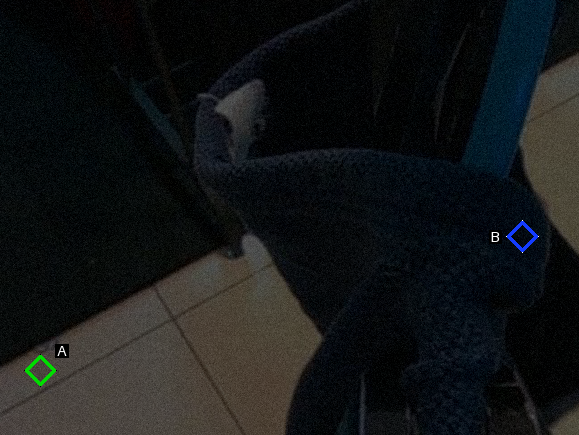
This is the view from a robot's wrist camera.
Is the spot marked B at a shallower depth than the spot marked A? yes
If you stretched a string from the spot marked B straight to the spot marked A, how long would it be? ~1117 mm
